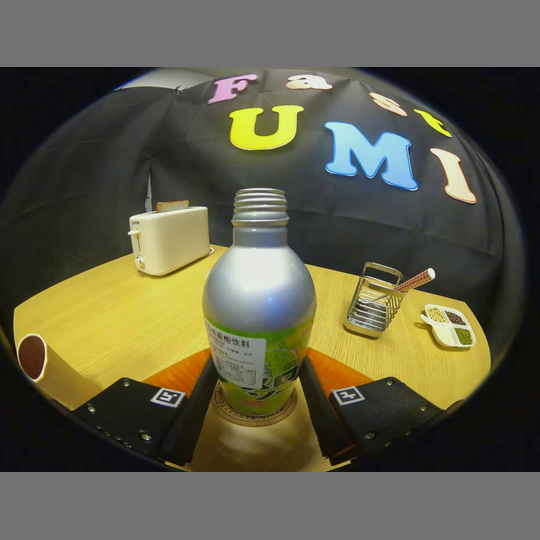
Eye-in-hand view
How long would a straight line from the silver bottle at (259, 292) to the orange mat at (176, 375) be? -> 0.084 m
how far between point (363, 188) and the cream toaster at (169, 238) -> Approximately 0.563 m.
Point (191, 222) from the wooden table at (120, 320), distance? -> That's roughly 0.334 m.
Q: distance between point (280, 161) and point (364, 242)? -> roughly 0.411 m
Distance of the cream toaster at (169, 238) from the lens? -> The depth is 0.389 m.
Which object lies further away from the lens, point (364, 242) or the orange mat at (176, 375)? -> Point (364, 242) is further away.
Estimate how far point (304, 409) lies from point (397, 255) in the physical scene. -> That's roughly 0.534 m.
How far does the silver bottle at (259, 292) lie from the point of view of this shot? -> The silver bottle at (259, 292) sits about 0.075 m away.
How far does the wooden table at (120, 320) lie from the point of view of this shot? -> Looks like 0.227 m.
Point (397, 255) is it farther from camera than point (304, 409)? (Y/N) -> Y.
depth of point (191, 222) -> 0.449 m from the camera.
